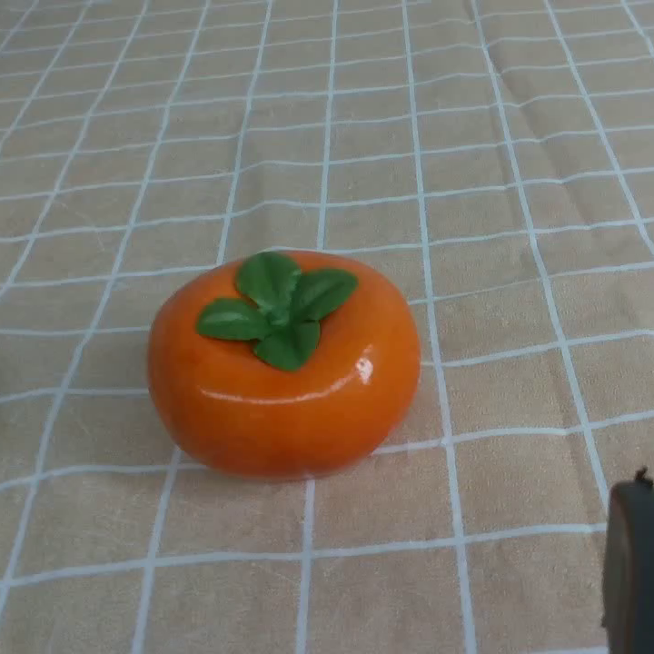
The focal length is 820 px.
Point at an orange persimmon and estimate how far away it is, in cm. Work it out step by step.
Position in the image: (280, 381)
Edges: (147, 365), (420, 365)
Apparent span = 420 - 147 = 273 px
True span ~ 8.6 cm
Distance from the camera = focal length * true span / apparent span = 820 * 8.6 / 273 = 25.8 cm
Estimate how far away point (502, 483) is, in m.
0.271
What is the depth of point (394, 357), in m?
0.257
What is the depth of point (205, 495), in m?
0.277
